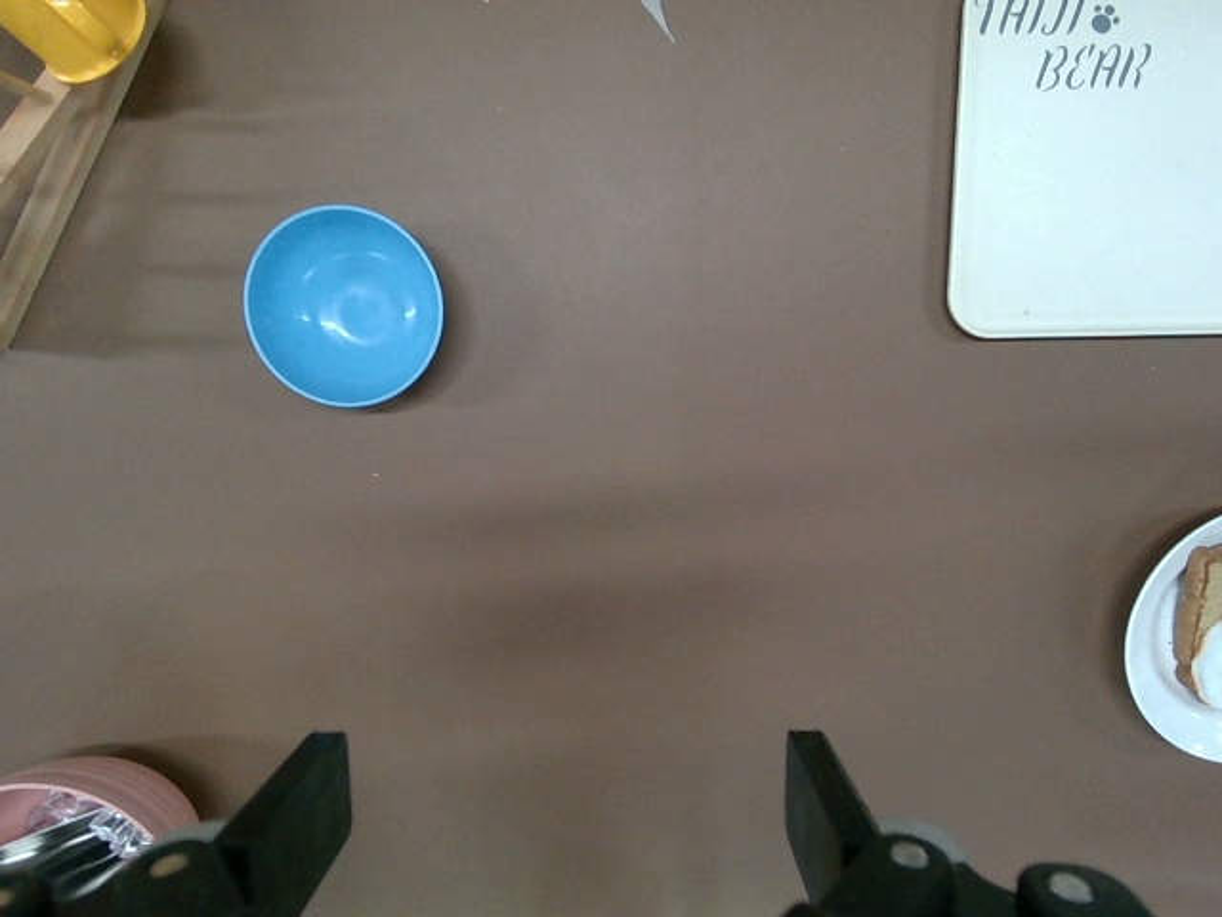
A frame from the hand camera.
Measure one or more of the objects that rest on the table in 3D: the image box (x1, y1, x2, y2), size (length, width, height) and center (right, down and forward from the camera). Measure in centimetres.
- blue bowl: [244, 204, 443, 407], [13.4, 13.0, 4.2], [-18.8, -10.8, 53.4] cm

